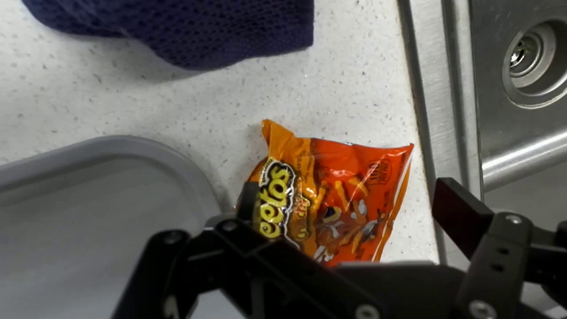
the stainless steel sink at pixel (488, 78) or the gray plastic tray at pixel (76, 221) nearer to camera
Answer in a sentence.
That would be the gray plastic tray.
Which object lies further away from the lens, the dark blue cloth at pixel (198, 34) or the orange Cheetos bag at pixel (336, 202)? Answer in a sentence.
The orange Cheetos bag sits farther back.
